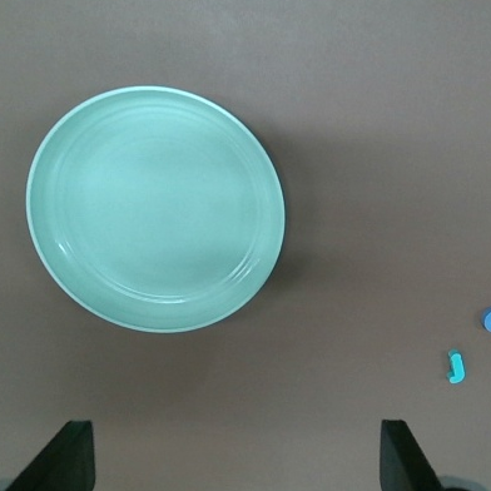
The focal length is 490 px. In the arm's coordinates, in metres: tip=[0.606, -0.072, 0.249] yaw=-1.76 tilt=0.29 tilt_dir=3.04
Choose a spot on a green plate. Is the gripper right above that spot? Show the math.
Green plate: at (155, 207)
Going straight down, the gripper lands at: (247, 211)
Error right in the image ≈ -0.074 m
Error up in the image ≈ 0.004 m
Image right, in the arm's axes = (cos(yaw), sin(yaw)) = (cos(-1.76), sin(-1.76)) = (-0.188, -0.982)
Image up, in the arm's axes = (-sin(yaw), cos(yaw)) = (0.982, -0.188)
Move = error right · image right + error up · image up = -0.074 · (-0.188, -0.982) + 0.004 · (0.982, -0.188) = (0.018, 0.072) m
New position = tip + move = (0.606, -0.072) + (0.018, 0.072) = (0.624, 0.000) m
Distance to move = √(0.018² + 0.072²) = 0.074 m
Lined up (within 0.02 m)? 0.074 ≥ 0.02, so no
